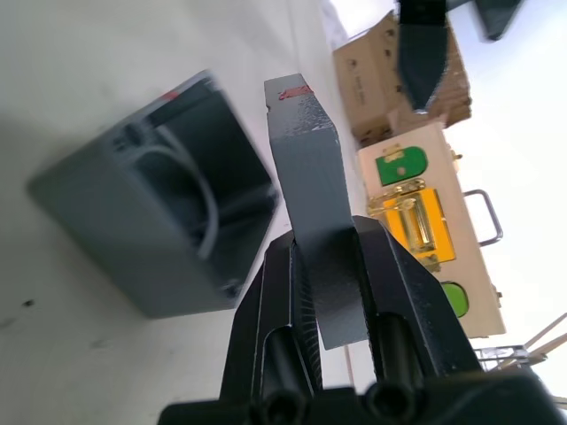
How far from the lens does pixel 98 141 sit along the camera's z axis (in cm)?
9.2

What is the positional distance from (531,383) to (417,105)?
166 mm

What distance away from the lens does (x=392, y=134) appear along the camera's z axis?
58.9cm

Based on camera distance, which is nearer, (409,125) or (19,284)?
(19,284)

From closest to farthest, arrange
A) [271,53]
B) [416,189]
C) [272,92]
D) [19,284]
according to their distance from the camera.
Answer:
[19,284] < [272,92] < [271,53] < [416,189]

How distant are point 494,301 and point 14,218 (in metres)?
0.491

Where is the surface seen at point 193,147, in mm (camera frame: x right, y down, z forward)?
(-42, -29, 159)

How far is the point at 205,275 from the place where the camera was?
111 mm

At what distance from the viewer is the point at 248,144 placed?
159mm

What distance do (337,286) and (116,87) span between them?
4.82 inches

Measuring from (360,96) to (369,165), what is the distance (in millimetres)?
110

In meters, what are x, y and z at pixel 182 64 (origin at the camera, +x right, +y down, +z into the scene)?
(-0.057, -0.081, 0.190)

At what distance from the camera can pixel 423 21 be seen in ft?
0.645

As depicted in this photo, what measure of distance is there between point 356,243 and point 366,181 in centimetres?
46.4

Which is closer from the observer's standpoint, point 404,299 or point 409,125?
point 404,299

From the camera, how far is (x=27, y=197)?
101 mm

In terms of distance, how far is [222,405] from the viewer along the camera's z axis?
5.4cm

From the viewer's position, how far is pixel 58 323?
100mm

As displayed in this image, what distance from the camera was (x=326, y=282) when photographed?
9.1 centimetres

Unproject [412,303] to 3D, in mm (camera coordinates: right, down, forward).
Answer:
(23, 17, 63)

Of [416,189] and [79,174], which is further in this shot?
[416,189]

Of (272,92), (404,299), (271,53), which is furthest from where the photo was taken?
(271,53)

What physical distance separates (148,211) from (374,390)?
0.253ft
